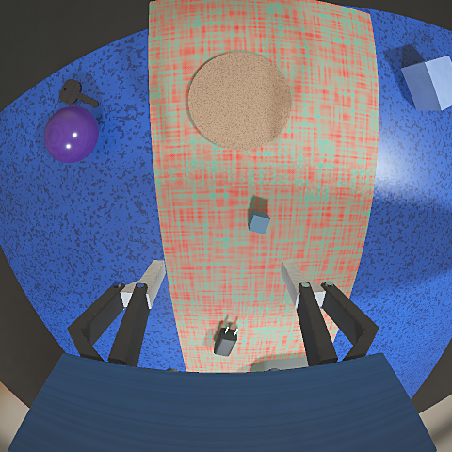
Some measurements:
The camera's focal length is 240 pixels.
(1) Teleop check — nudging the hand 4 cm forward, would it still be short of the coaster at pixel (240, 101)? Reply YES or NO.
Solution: YES
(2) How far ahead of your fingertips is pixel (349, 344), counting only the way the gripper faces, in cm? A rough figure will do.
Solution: 9 cm
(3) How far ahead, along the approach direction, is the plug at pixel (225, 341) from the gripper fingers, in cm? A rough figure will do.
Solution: 7 cm
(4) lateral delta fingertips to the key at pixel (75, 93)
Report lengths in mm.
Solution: Left: 156 mm
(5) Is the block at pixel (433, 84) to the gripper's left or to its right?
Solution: Right
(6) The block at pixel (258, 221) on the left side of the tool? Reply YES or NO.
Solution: NO
